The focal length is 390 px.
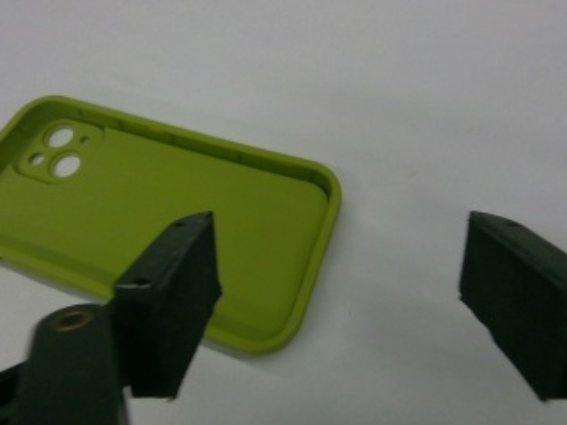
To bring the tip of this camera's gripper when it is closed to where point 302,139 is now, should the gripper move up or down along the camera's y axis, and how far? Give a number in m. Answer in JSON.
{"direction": "up", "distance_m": 0.041}

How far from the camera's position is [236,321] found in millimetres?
143

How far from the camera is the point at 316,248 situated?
15.0cm

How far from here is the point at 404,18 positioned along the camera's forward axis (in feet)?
0.689

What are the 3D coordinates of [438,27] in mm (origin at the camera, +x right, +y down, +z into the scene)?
(85, -101, 205)

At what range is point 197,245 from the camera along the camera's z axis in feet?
0.278

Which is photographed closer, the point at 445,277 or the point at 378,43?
the point at 445,277

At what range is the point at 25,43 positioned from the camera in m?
0.227

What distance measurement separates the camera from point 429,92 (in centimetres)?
18.5

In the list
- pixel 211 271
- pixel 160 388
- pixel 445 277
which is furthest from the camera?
pixel 445 277

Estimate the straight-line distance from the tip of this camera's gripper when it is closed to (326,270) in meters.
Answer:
0.041

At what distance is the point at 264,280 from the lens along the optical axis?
0.149 meters

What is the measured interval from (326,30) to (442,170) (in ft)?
0.342

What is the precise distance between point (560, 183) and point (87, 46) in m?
0.250

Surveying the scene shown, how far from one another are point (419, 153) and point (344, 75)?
5.8cm

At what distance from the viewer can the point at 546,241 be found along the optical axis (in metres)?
0.076

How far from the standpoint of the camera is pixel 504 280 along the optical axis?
7.8 centimetres

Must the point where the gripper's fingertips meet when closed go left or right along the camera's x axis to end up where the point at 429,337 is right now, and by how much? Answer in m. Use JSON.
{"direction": "right", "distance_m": 0.037}

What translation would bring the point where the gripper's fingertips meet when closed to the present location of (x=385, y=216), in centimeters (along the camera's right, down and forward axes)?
(2.7, -0.5, 4.5)

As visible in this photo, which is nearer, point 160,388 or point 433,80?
point 160,388

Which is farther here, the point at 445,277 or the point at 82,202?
the point at 82,202

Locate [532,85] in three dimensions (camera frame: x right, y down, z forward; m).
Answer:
(0.122, -0.062, 0.181)

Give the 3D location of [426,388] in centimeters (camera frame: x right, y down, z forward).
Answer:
(4.8, 6.0, 12.7)

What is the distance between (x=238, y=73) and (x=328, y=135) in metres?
0.062

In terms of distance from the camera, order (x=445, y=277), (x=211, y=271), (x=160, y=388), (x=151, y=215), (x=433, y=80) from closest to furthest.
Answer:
(x=160, y=388) → (x=211, y=271) → (x=445, y=277) → (x=151, y=215) → (x=433, y=80)

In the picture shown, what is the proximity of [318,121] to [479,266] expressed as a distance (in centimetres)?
11.5

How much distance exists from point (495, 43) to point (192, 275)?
202mm
